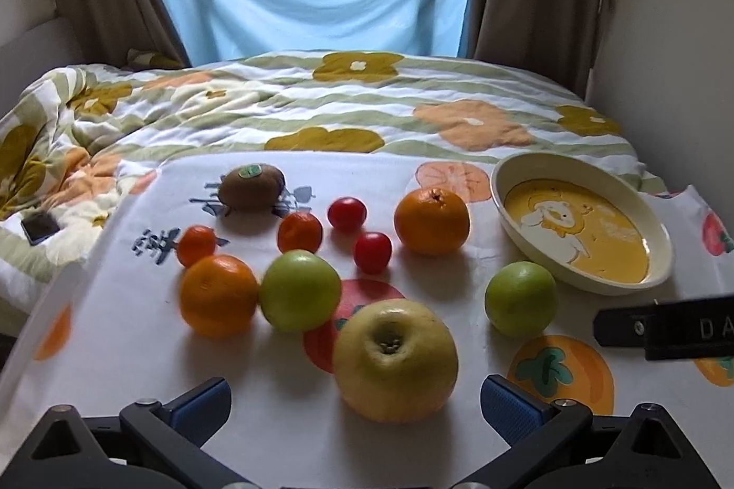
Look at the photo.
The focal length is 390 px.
If you crop this photo a little at a time from the top edge, which of the yellow apple or the phone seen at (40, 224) gets cut off first? -> The phone
After rotating the photo 90 degrees clockwise, is the phone higher or lower than the yellow apple? -> Higher
Would the yellow apple need a longer hook than the phone to pull it in to the camera? -> No
After turning the image a quarter turn clockwise, would the yellow apple sit below or above the phone? -> Below
In a depth map where nearer surfaces are rendered brighter, which of the phone or the yellow apple would appear brighter? -> The yellow apple
